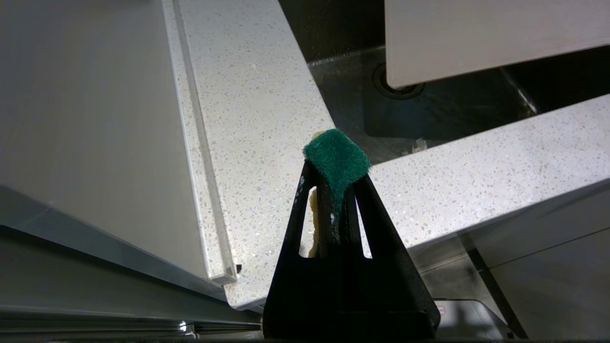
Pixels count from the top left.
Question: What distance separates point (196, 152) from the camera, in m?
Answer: About 0.363 m from the camera.

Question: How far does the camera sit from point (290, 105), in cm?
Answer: 40.1 cm or so.

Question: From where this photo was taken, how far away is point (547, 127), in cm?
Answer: The camera is 36.6 cm from point (547, 127).

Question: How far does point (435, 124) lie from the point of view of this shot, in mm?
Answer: Approximately 655 mm.

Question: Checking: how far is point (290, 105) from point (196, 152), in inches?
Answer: It comes to 5.2 in.

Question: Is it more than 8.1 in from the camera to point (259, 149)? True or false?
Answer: True

